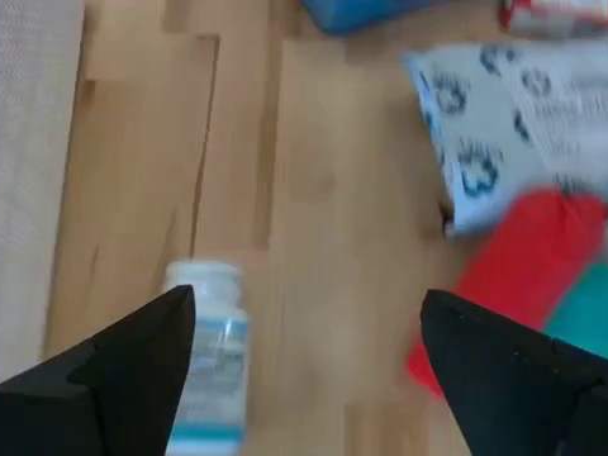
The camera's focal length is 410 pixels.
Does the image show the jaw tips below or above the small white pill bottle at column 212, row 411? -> above
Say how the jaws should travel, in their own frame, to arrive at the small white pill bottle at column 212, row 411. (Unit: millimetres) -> 36 mm to the left / 81 mm down / 46 mm forward
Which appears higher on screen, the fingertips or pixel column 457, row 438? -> the fingertips
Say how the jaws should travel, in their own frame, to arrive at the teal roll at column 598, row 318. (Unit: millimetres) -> 142 mm to the right / 47 mm down / 68 mm forward
